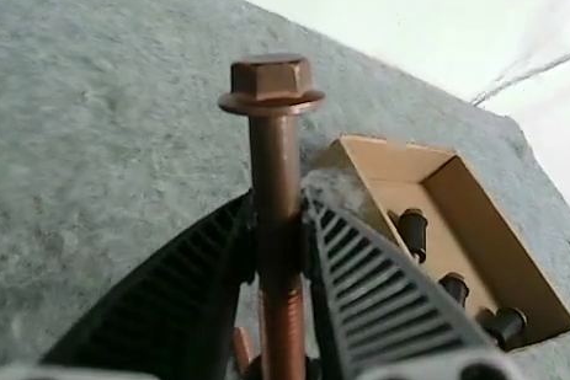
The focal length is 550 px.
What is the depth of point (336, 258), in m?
0.101
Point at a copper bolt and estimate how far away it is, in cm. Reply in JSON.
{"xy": [272, 90], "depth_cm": 10.6}
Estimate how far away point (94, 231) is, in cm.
24.0
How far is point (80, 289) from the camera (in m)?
0.218
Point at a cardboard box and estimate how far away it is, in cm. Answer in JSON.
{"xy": [473, 241], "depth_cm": 43.1}
